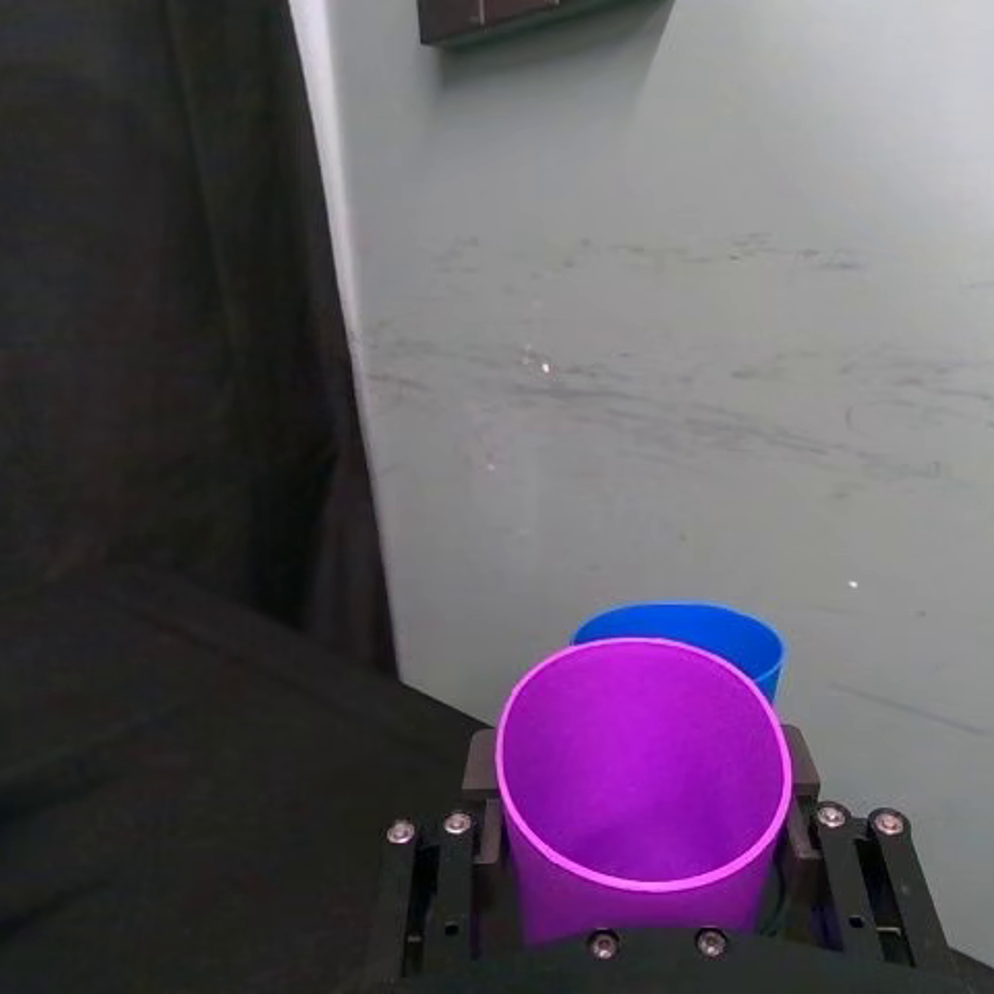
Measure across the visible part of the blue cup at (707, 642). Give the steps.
Physical size ≈ 6.0 cm
Edges: (605, 612), (782, 665)
Apparent size = √((782 - 605)² + (665 - 612)²) = 185 px
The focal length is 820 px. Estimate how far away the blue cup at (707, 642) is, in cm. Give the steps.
Depth = focal length × physical size / apparent size = 820 × 6.0 / 185 = 26.6 cm
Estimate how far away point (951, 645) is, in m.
0.594
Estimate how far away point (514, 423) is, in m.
0.848
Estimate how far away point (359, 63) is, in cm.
87.8
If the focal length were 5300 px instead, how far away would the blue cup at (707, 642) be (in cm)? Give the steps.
Depth = focal length × physical size / apparent size = 5300 × 6.0 / 185 = 171.9 cm
